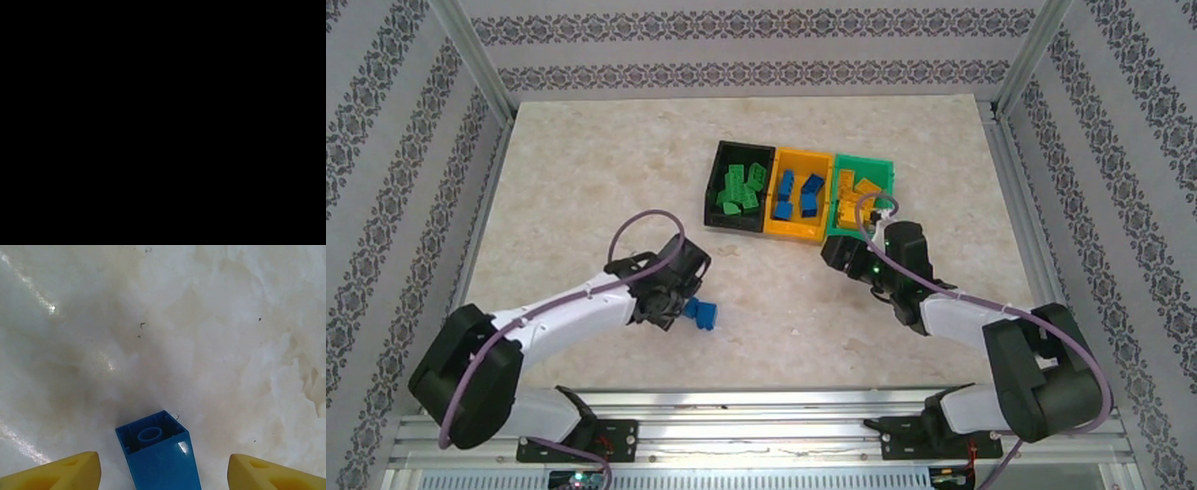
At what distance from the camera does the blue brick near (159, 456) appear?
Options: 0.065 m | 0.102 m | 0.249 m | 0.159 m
0.102 m
